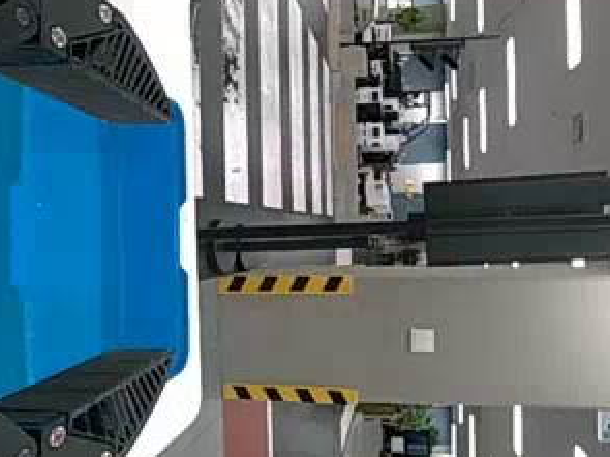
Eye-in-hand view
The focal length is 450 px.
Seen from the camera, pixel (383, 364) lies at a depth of 8 ft.
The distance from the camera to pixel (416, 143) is 29 ft.
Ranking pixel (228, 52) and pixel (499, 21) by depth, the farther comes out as pixel (499, 21).
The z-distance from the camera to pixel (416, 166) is 29 ft.
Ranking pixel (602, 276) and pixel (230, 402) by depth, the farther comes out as pixel (230, 402).
